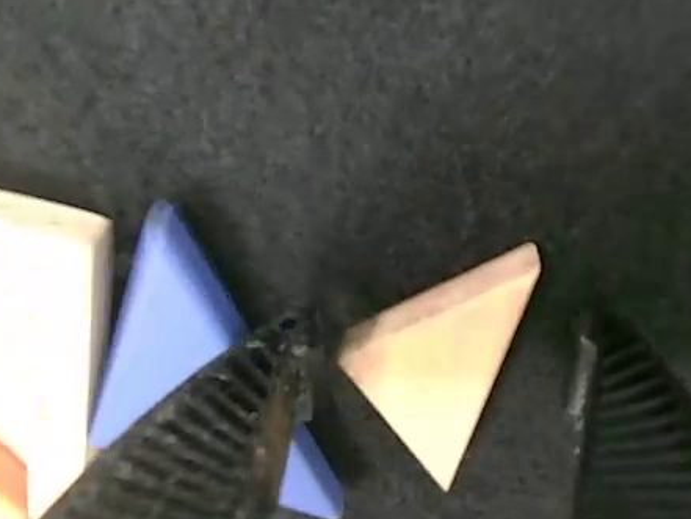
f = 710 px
Input: Which one is more in the foreground, the tan triangle at (434, 356) or the point at (633, 485)?
Output: point at (633, 485)
Input: Next, the distance between the tan triangle at (434, 356) and the point at (202, 259). [centimetres] Just the number.
Output: 4.0
Input: Based on this photo, what's the distance between the point at (511, 334) and the point at (75, 201) in centimetres? Just the number.
Output: 7.0
Input: How far do you reckon the point at (0, 21) is from the point at (260, 152) in centimetres? Just the number.
Output: 3.8
